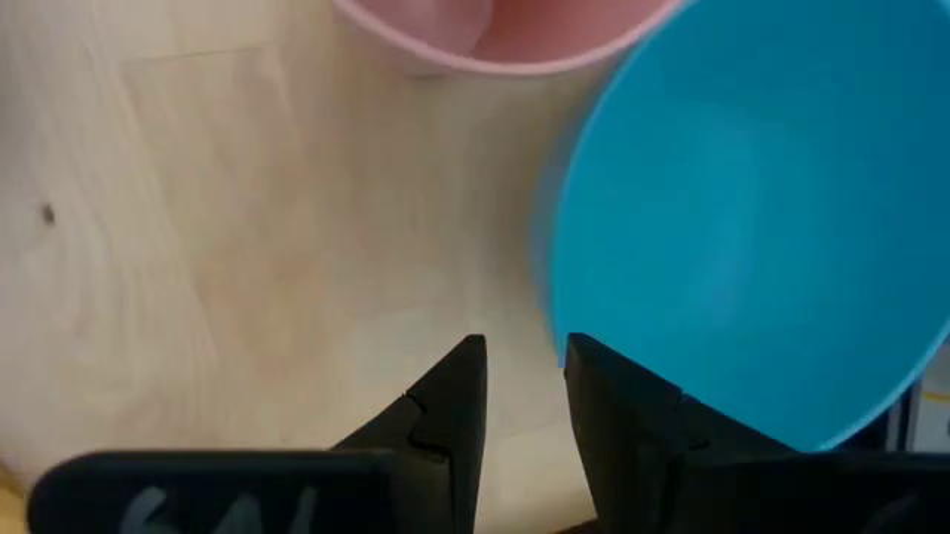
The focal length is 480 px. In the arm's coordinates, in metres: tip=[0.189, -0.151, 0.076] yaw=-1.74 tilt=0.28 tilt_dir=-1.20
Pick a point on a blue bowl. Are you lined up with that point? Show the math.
Blue bowl: pixel (742, 209)
Going straight down, the gripper lands at: (454, 274)
Gap right in the image ≈ 0.119 m
Gap up in the image ≈ 0.024 m
Image right, in the arm's axes = (cos(yaw), sin(yaw)) = (cos(-1.74), sin(-1.74)) = (-0.168, -0.986)
Image up, in the arm's axes = (-sin(yaw), cos(yaw)) = (0.986, -0.168)
Move = gap right * image right + gap up * image up = 0.119 * (-0.168, -0.986) + 0.024 * (0.986, -0.168) = (0.004, -0.121) m
Target = tip + move = (0.189, -0.151) + (0.004, -0.121) = (0.193, -0.272) m
Distance to move = sqrt(0.004^2 + (-0.121)^2) = 0.121 m
Lined up (within 0.02 m)? 0.121 >= 0.02, so no
